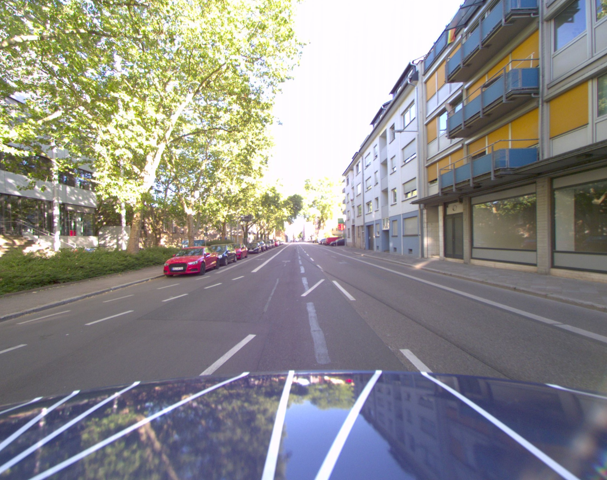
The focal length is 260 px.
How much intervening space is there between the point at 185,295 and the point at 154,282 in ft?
14.4

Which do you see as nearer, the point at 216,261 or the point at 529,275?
the point at 529,275

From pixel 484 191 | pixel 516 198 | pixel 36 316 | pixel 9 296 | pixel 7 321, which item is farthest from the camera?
pixel 484 191

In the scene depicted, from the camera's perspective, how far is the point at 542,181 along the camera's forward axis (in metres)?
9.43

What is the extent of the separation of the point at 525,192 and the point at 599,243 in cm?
724

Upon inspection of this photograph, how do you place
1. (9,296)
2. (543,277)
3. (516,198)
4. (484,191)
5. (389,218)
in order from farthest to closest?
(389,218), (484,191), (516,198), (543,277), (9,296)

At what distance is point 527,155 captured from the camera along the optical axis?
9447 millimetres

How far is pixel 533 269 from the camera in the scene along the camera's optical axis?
994cm

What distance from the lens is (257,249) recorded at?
31595 mm

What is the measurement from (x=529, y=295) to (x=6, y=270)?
54.1 ft

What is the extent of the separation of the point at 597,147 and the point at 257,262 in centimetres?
1675

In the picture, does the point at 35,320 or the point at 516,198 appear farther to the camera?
the point at 516,198

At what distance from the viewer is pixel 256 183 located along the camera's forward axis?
103ft

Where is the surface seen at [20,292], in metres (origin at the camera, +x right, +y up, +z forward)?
(-8.98, -1.68, 7.72)

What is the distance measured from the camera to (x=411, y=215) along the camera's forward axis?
64.3ft

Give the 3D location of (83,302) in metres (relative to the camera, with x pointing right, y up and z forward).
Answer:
(-6.89, -1.95, 7.69)

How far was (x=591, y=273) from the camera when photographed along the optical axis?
8.05m

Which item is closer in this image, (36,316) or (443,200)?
(36,316)

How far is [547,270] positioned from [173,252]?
2096 centimetres

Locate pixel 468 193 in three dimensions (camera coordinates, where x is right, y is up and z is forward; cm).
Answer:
(786, 220, 1276)

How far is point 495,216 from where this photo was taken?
43.4ft

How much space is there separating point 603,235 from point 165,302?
19.9 meters

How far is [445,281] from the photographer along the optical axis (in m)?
10.1
